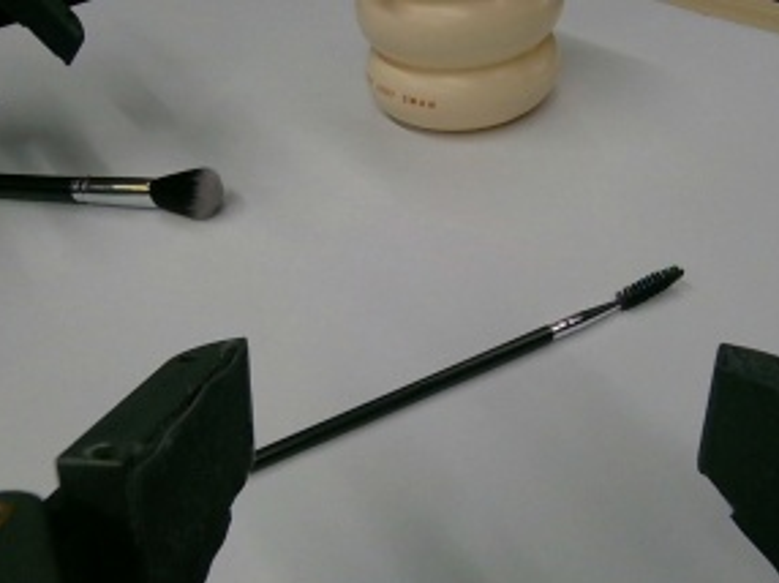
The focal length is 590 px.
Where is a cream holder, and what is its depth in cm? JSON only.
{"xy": [464, 53], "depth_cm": 26.4}
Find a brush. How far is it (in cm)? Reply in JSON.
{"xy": [183, 194], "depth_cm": 26.7}
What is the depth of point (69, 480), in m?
0.06
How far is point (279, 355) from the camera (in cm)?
21.5
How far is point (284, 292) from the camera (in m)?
0.24
